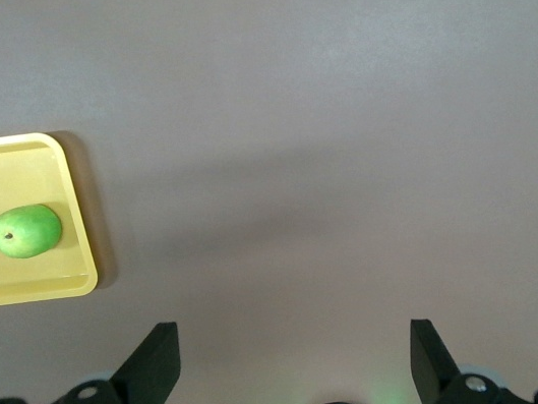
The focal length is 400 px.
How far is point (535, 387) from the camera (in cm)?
68.8
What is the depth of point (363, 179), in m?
0.606
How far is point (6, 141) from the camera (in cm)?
57.3
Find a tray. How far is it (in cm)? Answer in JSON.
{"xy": [30, 165], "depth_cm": 60.6}
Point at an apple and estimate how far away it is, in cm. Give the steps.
Position in the image: (27, 231)
Endpoints: (27, 206), (27, 256)
Size in pixels = 256 - 206 = 50 px
Actual size ~ 7.5 cm
Distance = focal length * actual size / size in pixels = 400 * 7.5 / 50 = 60.0 cm
